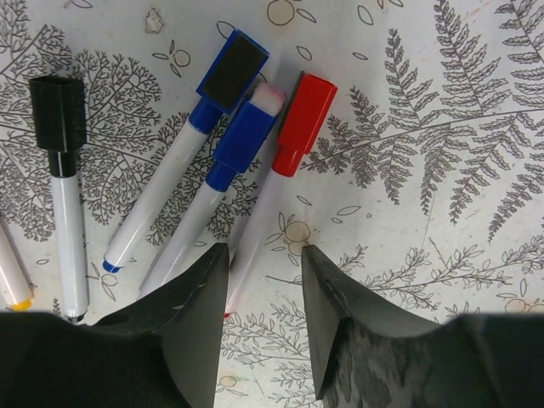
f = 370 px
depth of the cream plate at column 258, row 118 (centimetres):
not in view
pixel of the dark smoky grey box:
dark smoky grey box not found
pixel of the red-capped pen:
column 303, row 115
